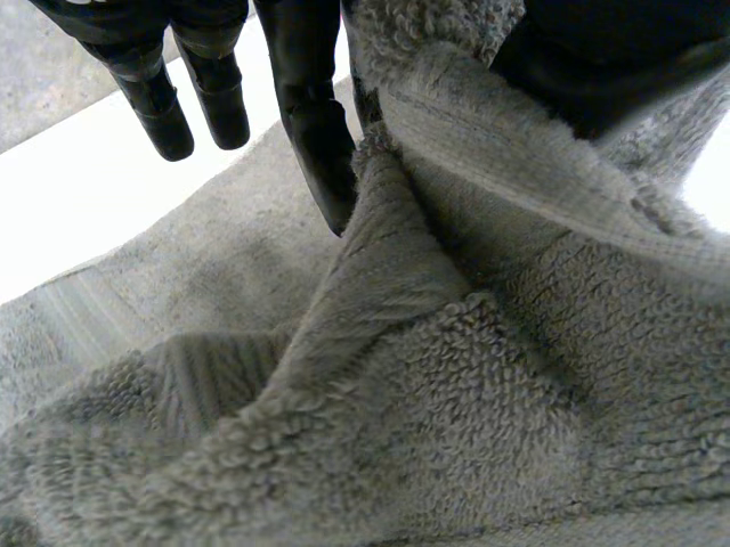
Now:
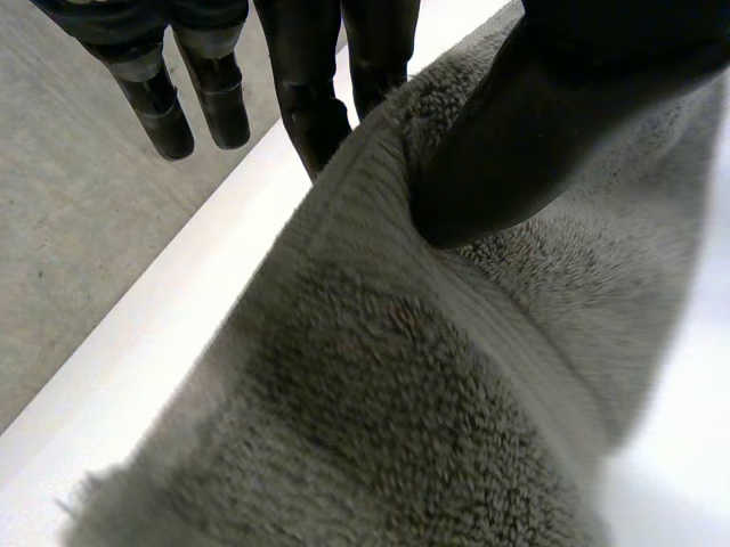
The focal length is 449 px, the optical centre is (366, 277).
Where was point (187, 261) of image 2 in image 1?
[111, 118]
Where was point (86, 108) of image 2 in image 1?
out of view
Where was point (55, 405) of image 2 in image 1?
out of view
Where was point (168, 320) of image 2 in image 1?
[56, 172]
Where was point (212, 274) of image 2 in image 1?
[127, 136]
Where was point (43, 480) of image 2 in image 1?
out of view
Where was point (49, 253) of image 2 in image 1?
out of view
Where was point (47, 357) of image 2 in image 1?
out of view
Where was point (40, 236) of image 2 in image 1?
out of view
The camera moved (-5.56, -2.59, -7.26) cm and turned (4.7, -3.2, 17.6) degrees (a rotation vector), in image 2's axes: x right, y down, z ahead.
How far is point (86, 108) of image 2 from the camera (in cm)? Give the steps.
In image 1: out of view, so can't triangulate
Depth by eye ≈ 60.5 cm
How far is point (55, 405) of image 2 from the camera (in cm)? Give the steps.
In image 1: out of view, so can't triangulate
Depth by eye ≈ 54.9 cm
